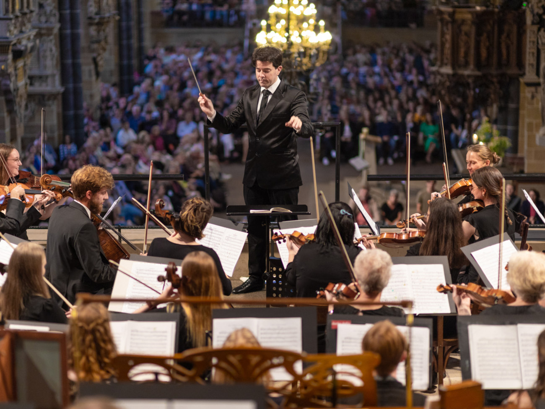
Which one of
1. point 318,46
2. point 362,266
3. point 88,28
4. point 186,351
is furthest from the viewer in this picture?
point 88,28

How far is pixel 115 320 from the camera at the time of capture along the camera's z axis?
5.94 metres

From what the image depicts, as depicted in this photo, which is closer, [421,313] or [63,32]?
[421,313]

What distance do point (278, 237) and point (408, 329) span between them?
2569mm

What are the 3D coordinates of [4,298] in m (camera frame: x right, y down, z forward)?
(-1.14, 0.40, 6.11)

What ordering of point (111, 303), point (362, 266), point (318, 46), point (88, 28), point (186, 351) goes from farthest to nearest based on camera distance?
point (88, 28)
point (318, 46)
point (111, 303)
point (362, 266)
point (186, 351)

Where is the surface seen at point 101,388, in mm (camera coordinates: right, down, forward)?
(-513, 552, 4297)

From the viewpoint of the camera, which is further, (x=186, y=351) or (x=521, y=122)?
(x=521, y=122)

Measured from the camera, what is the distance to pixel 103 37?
117 ft

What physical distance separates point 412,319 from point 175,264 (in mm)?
1725

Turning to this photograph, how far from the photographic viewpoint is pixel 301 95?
30.5ft

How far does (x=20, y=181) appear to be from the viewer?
9.31 metres

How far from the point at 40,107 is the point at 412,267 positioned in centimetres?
2032

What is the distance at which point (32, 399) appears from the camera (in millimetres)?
4695

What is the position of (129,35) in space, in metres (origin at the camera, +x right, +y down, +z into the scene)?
(-4.64, -5.47, 46.53)

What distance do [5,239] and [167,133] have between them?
2249cm

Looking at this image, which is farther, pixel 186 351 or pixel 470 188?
pixel 470 188

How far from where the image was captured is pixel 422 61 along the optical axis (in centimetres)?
4344

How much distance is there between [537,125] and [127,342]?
2166cm

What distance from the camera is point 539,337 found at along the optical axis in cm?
503

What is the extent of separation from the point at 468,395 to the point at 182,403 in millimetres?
1129

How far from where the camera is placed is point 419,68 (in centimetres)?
4281

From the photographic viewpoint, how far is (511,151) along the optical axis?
28047 mm
